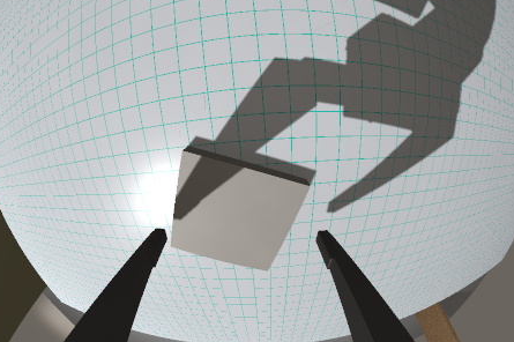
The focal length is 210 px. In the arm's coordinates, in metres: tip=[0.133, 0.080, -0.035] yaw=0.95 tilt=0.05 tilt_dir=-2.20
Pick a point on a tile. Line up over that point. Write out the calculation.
Tile: pixel (233, 208)
Going straight down, the gripper lands at: (242, 227)
Offset right in the picture ~ -0.005 m
Offset up in the picture ~ 0.014 m
Picture right, in the arm's axes = (cos(yaw), sin(yaw)) = (cos(0.95), sin(0.95)) = (0.582, 0.813)
Picture up, in the arm's axes = (-sin(yaw), cos(yaw)) = (-0.813, 0.582)
Move = offset right * picture right + offset up * picture up = -0.005 * (0.582, 0.813) + 0.014 * (-0.813, 0.582) = (-0.014, 0.004) m
Goal = tip + move = (0.133, 0.080) + (-0.014, 0.004) = (0.119, 0.084) m
Distance to move = sqrt((-0.014)**2 + 0.004**2) = 0.015 m
Already lined up (within 0.02 m)? 0.015 < 0.02, so yes
